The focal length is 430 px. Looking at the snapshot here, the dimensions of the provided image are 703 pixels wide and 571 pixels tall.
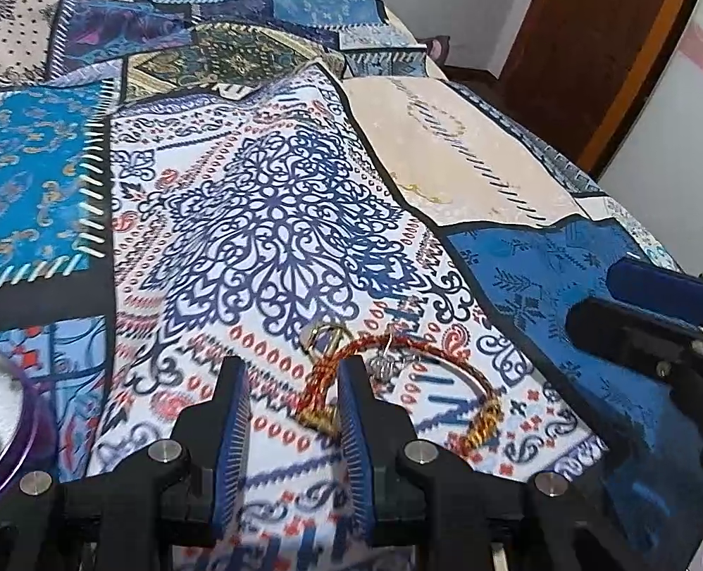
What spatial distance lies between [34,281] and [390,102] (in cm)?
29.5

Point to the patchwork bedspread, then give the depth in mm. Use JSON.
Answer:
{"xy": [280, 229], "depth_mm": 179}

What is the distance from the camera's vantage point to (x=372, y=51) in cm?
54.0

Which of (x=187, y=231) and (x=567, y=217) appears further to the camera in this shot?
(x=567, y=217)

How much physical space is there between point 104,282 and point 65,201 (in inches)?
2.50

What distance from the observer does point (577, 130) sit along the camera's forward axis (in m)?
1.625

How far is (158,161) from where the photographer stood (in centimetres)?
24.4

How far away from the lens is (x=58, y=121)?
25.1cm

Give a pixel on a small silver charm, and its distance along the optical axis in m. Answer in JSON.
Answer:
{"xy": [381, 365], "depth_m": 0.156}

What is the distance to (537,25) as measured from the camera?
5.501ft

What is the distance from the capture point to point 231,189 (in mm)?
198

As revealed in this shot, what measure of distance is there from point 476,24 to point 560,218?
202.3 cm

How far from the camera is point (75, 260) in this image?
18.9cm

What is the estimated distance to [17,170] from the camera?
202 mm

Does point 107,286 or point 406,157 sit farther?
point 406,157

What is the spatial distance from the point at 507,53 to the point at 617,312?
7.581ft

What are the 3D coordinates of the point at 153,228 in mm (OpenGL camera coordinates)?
(-104, 30, -211)

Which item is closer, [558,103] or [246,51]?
[246,51]

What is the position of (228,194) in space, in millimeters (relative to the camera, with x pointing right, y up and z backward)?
(-57, 43, -194)
